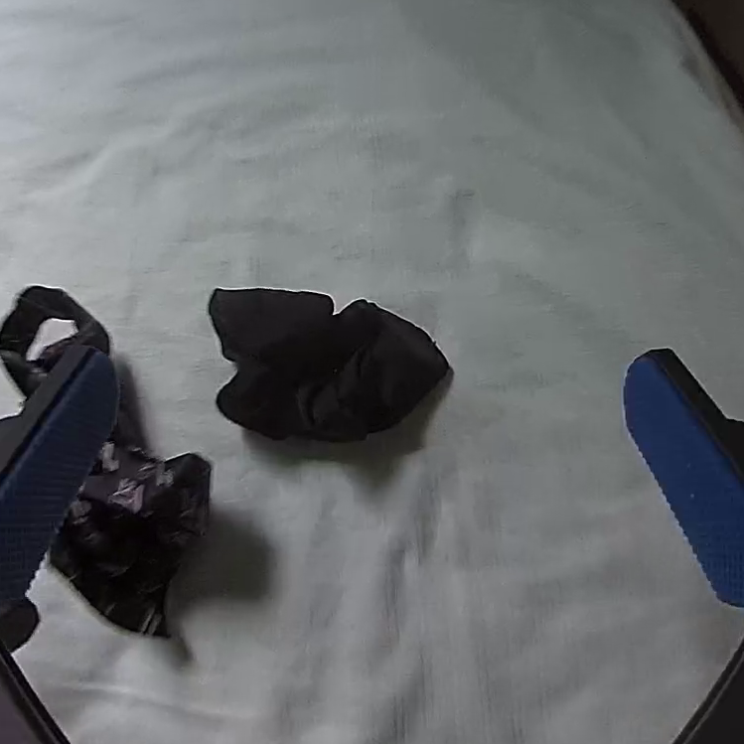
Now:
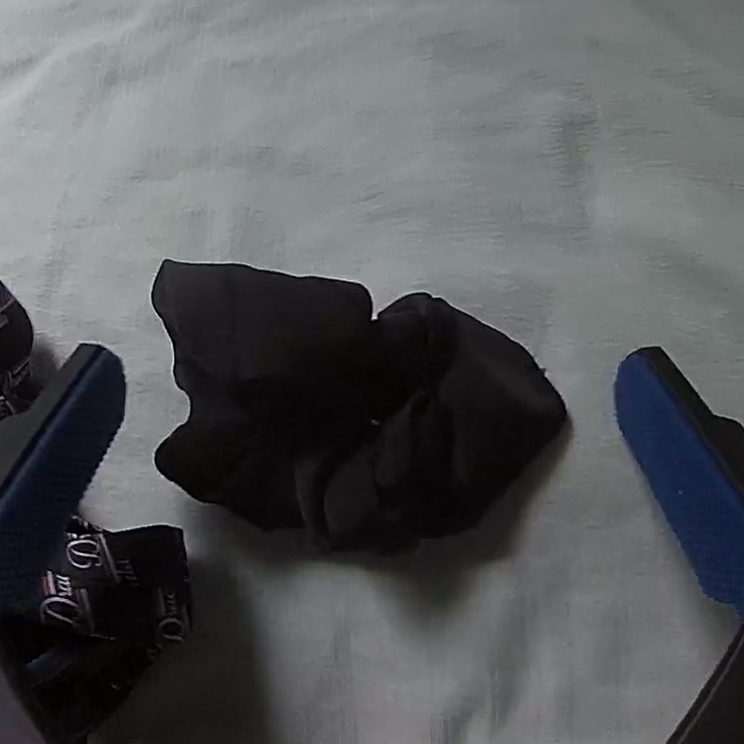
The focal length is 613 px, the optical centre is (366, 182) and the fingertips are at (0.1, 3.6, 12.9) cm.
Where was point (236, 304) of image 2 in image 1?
[262, 310]
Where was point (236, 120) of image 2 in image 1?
[247, 199]
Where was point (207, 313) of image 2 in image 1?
[246, 317]
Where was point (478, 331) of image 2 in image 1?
[395, 320]
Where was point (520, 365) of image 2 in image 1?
[421, 339]
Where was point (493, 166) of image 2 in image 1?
[410, 225]
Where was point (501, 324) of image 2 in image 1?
[409, 317]
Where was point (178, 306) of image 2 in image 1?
[228, 315]
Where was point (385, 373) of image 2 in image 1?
[342, 342]
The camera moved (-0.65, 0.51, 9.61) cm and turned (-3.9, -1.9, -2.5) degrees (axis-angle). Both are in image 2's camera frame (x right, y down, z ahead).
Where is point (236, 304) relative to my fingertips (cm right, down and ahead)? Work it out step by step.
Same point in image 1: (262, 310)
Lens distortion: small
With the camera's turn undone = (262, 310) rotated by (3.9, 1.9, 2.5) degrees = (279, 262)
Parallax in x = 279 - 236 = 43 px
Pixels from centre = 279 - 366 = -87 px
Depth = (focal length * move right - pixels from centre * move ahead) / parallax = (613 * (-0.65) - (-87) * 9.61) / 43 = (-398.45 - (-836.07)) / 43 = 437.62 / 43 = 10.2 cm
Right of the camera = (x - centre x) * depth / focal length = (236 - 366) * 10.2 / 613 = -2.2 cm
Down from the camera = (y - centre y) * depth / focal length = (304 - 182) * 10.2 / 613 = 2.0 cm
Offset = (right, down, depth) - fingertips = (-2.2, 2.0, 10.2) - (0.1, 3.6, 12.9) = (-2.3, -1.6, -2.7) cm
Between the fingers? no
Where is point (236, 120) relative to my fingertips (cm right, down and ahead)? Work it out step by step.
Same point in image 1: (247, 199)
Lens distortion: small
With the camera's turn undone = (247, 199) rotated by (3.9, 1.9, 2.5) degrees = (268, 153)
Parallax in y = 153 - 120 = 33 px
Pixels from centre = 153 - 182 = -29 px
Depth = (focal length * move down - pixels from centre * move ahead) / parallax = (613 * 0.51 - (-29) * 9.61) / 33 = (312.63 - (-278.69)) / 33 = 591.32 / 33 = 17.9 cm
Right of the camera = (x - centre x) * depth / focal length = (236 - 366) * 17.9 / 613 = -3.8 cm
Down from the camera = (y - centre y) * depth / focal length = (120 - 182) * 17.9 / 613 = -1.8 cm
Offset = (right, down, depth) - fingertips = (-3.8, -1.8, 17.9) - (0.1, 3.6, 12.9) = (-3.9, -5.4, 5.0) cm
Between the fingers? no
